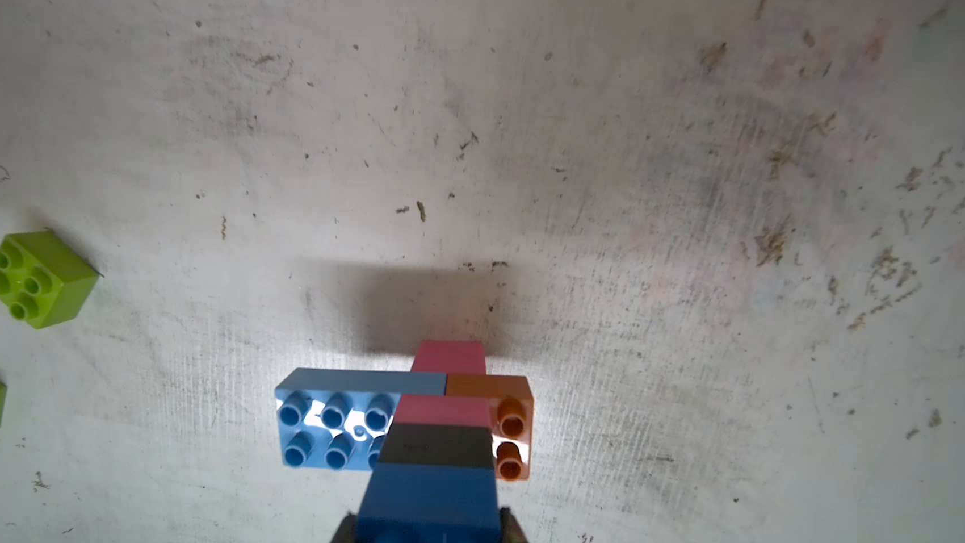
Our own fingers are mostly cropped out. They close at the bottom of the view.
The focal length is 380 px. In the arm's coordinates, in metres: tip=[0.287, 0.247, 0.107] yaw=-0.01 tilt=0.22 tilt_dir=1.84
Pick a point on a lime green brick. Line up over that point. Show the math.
Lime green brick: pixel (41, 279)
Where the gripper would land: (432, 539)
Error right in the picture ≈ -0.188 m
Error up in the picture ≈ 0.046 m
Picture right, in the arm's axes = (cos(yaw), sin(yaw)) = (cos(-0.01), sin(-0.01)) = (1.000, -0.010)
Picture up, in the arm's axes = (-sin(yaw), cos(yaw)) = (0.010, 1.000)
Move = error right × picture right + error up × picture up = -0.188 × (1.000, -0.010) + 0.046 × (0.010, 1.000) = (-0.188, 0.048) m
New position = tip + move = (0.287, 0.247) + (-0.188, 0.048) = (0.099, 0.295) m
Distance to move = √((-0.188)² + 0.048²) = 0.194 m
Already lined up (within 0.02 m)? 0.194 ≥ 0.02, so no
